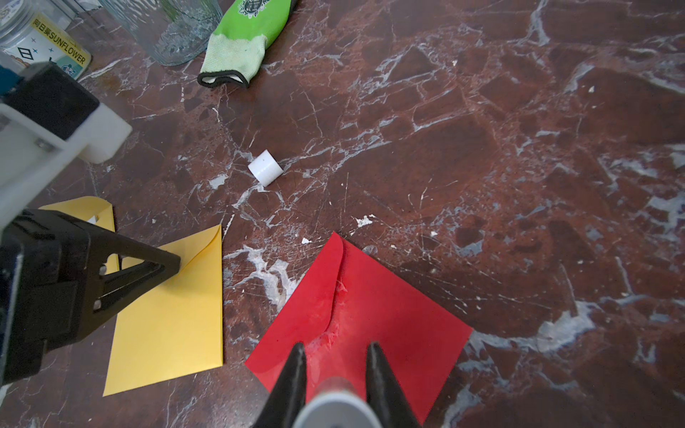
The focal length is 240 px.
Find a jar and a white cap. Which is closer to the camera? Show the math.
Jar: at (56, 52), depth: about 38.4 cm
White cap: at (266, 168), depth: about 21.2 cm
Compare the depths: 21.2 < 38.4
Answer: white cap
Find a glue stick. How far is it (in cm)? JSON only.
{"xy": [336, 405], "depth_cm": 6.7}
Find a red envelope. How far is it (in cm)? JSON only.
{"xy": [389, 314], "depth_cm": 16.2}
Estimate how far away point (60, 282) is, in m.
0.13
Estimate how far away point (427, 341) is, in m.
0.15
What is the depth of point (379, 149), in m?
0.21
